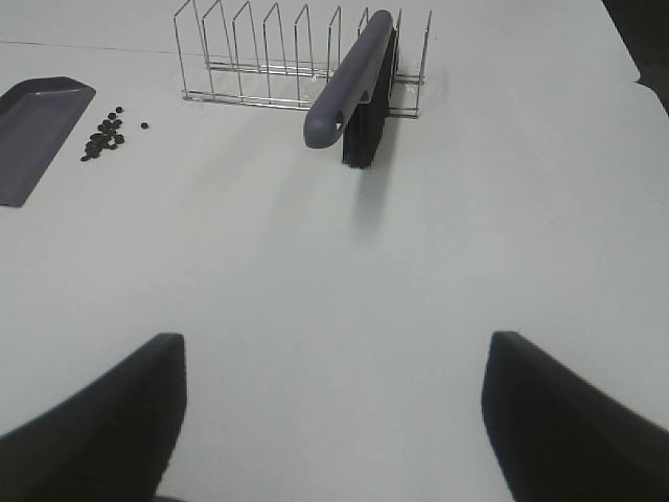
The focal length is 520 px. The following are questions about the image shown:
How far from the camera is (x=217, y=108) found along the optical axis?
64.9 cm

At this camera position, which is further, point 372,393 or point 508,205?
point 508,205

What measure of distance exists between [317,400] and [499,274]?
0.198 metres

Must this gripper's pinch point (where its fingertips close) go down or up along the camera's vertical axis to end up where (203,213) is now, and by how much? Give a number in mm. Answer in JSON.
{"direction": "up", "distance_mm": 50}

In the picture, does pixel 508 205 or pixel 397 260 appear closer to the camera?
pixel 397 260

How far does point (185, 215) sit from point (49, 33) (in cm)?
46.7

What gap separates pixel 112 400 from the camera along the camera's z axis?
3.39 inches

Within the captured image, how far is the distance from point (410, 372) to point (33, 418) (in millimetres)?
269

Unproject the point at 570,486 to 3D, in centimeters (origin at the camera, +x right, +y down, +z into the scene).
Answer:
(3.7, 4.0, 8.4)

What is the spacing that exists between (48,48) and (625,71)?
80.0 centimetres

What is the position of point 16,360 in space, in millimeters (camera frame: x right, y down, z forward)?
(-240, 96, 399)

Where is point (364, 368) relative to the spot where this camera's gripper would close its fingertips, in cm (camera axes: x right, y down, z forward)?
(2.2, 7.2, 27.7)

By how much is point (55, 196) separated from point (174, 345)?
490mm

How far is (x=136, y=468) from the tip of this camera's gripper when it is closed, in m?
0.046

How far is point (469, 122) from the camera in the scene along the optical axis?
2.067 ft

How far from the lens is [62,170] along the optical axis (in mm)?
557

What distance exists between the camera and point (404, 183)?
1.805 feet

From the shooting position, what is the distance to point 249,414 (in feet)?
1.218

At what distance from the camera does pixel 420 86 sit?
27.13 inches

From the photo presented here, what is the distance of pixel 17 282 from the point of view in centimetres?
45.0

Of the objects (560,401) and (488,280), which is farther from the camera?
(488,280)

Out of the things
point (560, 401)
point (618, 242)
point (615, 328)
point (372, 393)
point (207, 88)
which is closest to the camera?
point (560, 401)

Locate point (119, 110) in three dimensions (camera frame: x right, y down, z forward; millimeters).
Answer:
(-260, -148, 636)

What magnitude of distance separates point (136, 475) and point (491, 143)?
22.48 inches

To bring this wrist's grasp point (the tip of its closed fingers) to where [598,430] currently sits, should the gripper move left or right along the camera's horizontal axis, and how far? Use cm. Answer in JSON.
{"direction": "right", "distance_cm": 3.9}

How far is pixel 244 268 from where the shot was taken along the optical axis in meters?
0.465

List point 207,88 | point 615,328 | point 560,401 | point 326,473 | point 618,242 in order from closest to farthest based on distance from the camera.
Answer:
1. point 560,401
2. point 326,473
3. point 615,328
4. point 618,242
5. point 207,88
